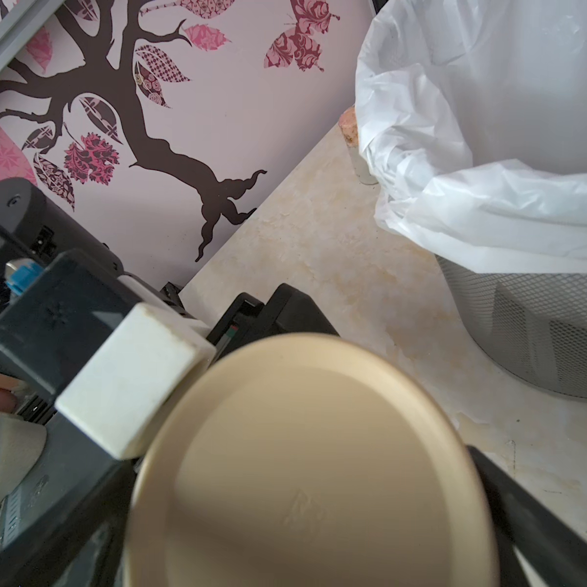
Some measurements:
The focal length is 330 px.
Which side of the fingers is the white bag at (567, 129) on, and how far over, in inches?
8.9 right

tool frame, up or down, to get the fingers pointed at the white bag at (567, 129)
up

